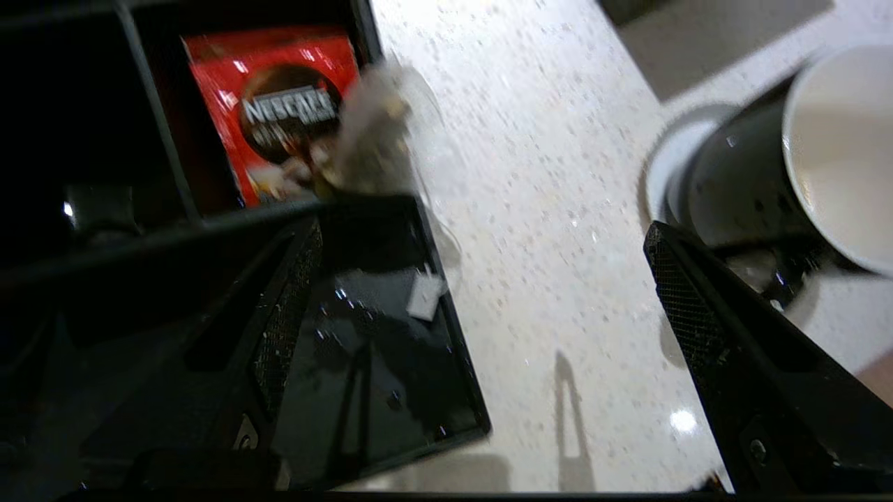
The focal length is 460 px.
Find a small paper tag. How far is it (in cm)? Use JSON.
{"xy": [424, 296], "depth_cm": 22.4}
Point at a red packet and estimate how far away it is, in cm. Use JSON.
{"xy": [280, 105], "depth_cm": 19.2}
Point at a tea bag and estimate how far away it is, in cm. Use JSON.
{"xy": [369, 150], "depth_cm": 15.8}
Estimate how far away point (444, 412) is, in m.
0.230
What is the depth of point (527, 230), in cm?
25.0
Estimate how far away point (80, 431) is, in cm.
21.1
